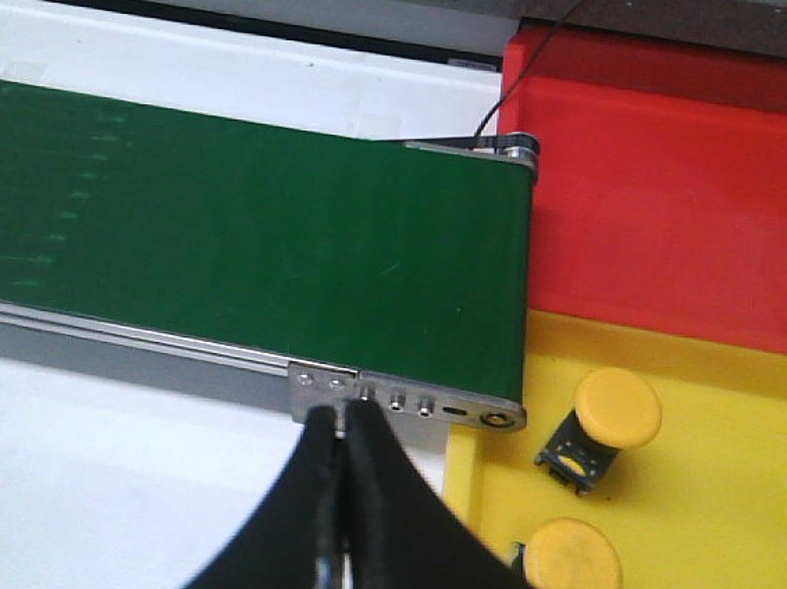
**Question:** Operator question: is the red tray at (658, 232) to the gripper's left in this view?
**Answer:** no

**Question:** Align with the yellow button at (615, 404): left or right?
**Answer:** right

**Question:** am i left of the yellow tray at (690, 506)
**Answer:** yes

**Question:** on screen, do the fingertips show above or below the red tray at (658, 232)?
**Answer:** below

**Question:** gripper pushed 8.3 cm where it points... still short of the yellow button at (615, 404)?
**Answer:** yes

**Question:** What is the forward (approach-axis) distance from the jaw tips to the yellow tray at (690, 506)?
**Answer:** 19.7 cm

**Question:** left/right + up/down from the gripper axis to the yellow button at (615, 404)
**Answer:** right: 12.0 cm and down: 9.3 cm

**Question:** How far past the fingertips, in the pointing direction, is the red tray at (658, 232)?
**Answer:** 34.5 cm

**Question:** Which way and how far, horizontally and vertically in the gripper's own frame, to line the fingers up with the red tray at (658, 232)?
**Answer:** right: 20.9 cm and down: 6.6 cm

